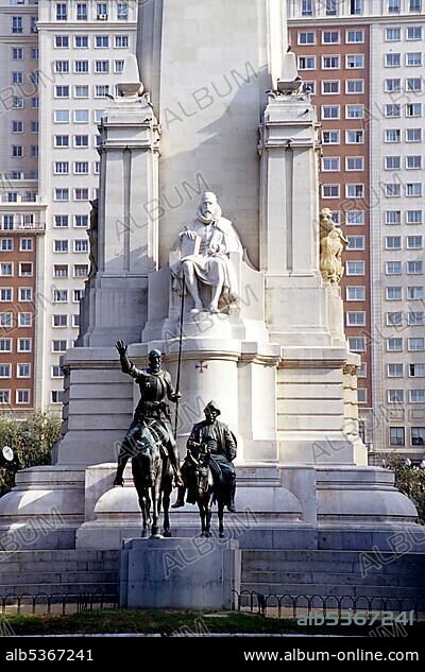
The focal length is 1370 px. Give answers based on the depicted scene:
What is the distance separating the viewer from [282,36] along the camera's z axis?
141ft

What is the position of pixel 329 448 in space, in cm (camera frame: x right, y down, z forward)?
(322, 309, 3753)

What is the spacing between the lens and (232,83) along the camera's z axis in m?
41.3

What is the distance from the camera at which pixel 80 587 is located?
97.9 ft

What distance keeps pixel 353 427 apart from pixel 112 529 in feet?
32.9

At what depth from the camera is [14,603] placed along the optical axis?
94.3 feet

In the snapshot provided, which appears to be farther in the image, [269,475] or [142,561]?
[269,475]

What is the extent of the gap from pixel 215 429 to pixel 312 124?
13.5 metres

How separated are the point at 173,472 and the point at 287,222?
13290 millimetres

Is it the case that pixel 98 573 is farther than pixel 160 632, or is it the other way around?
pixel 98 573

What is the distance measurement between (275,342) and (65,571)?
1046 centimetres

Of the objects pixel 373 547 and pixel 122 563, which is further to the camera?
pixel 373 547

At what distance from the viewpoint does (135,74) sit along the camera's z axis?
40.9 meters

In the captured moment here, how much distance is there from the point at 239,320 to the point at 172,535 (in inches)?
293

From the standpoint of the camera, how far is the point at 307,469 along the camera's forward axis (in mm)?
35531

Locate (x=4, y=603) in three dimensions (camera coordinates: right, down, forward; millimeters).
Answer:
(-4122, 5313, 27125)

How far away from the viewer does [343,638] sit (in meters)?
21.6

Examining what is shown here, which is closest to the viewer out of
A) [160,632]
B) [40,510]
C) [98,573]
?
[160,632]

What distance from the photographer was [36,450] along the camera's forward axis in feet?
246

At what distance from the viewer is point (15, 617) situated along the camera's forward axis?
81.2 feet

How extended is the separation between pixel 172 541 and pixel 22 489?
11.7 metres

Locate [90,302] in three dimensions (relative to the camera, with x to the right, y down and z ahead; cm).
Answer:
(-355, -99, 3994)

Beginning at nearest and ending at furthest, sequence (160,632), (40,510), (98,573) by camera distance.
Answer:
(160,632) → (98,573) → (40,510)
